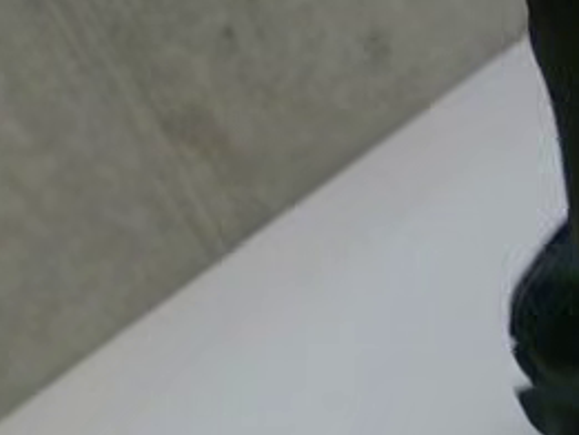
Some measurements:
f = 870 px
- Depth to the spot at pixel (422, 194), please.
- 62.4 cm from the camera.
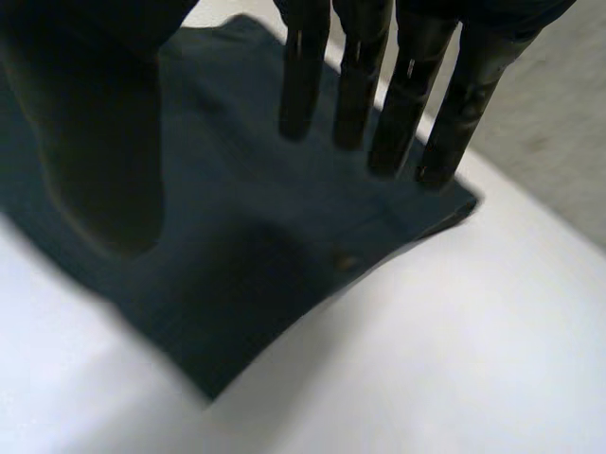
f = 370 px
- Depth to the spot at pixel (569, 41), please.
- 54.4 cm from the camera.
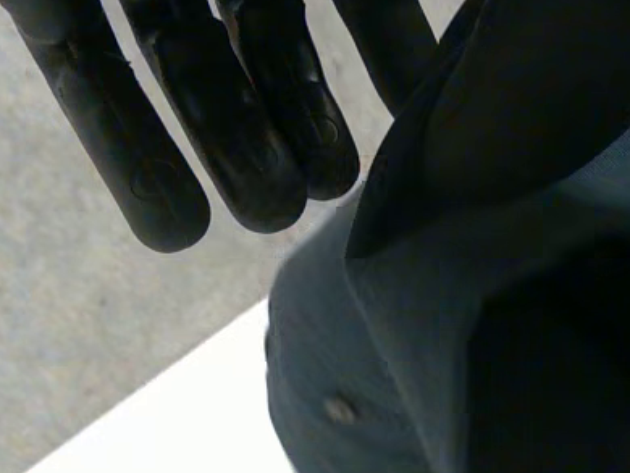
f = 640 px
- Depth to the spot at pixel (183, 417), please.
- 58.1 cm from the camera.
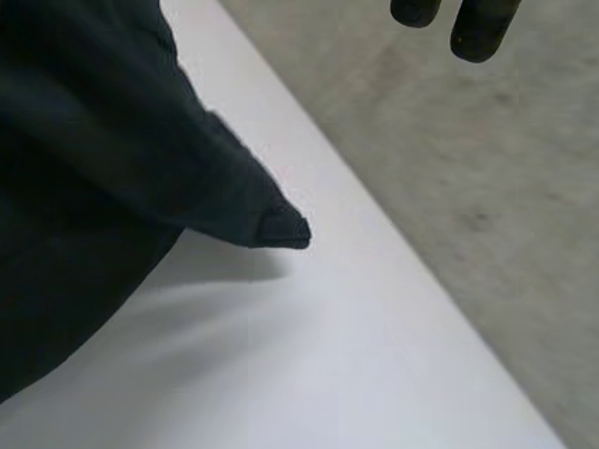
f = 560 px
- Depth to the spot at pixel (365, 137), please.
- 62.9 cm from the camera.
